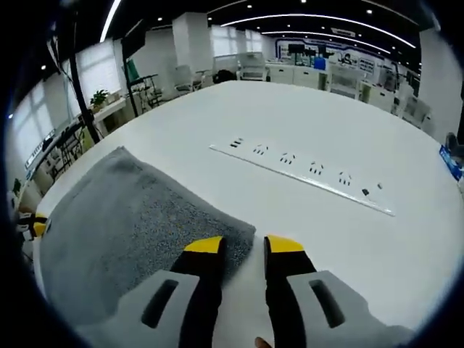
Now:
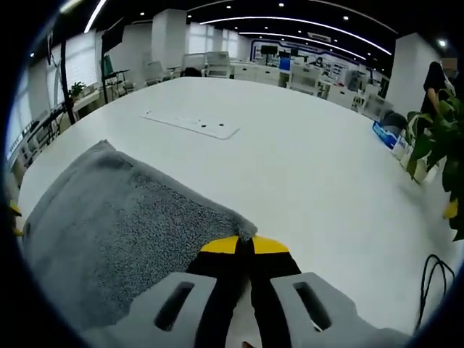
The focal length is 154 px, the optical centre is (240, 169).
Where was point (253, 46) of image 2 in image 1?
[277, 46]
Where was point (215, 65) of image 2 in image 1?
[248, 66]
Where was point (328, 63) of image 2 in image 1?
[354, 59]
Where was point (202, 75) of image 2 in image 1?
[237, 77]
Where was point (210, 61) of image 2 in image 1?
[242, 62]
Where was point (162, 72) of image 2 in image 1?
[191, 76]
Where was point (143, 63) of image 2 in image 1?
[170, 67]
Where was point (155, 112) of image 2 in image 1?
[242, 144]
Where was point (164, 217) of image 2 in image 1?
moved
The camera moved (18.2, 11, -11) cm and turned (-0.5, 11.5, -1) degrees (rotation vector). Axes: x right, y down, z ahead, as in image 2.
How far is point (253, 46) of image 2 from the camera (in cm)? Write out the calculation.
Same point in image 1: (277, 46)
Lens distortion: too large to triangulate
Depth by eye: about 496.3 cm
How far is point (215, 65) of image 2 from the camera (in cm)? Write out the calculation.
Same point in image 1: (248, 66)
Lens distortion: too large to triangulate
Depth by eye: about 225.7 cm
